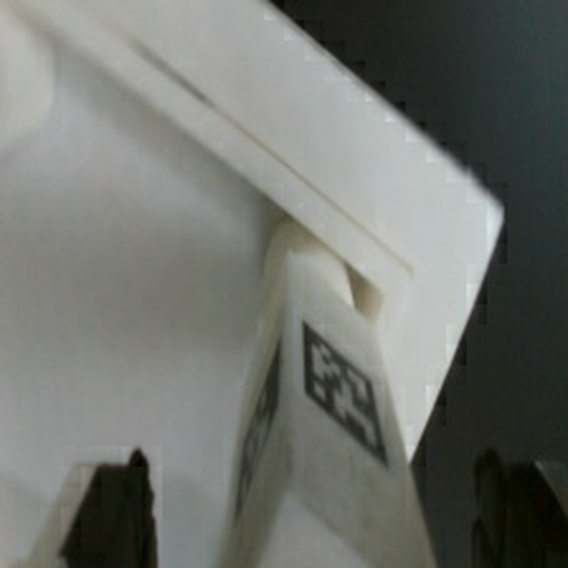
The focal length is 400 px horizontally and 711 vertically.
Operator: ok so the spot at pixel (303, 419) and the spot at pixel (526, 26), which one is further away from the camera in this shot
Robot: spot at pixel (526, 26)
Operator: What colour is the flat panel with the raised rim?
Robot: White
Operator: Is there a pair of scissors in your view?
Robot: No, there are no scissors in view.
Operator: Distance from camera: which is greater, the spot at pixel (543, 346) or the leg @ (325, 406)?
Robot: spot at pixel (543, 346)
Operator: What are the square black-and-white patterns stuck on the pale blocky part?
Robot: Fiducial marker tags
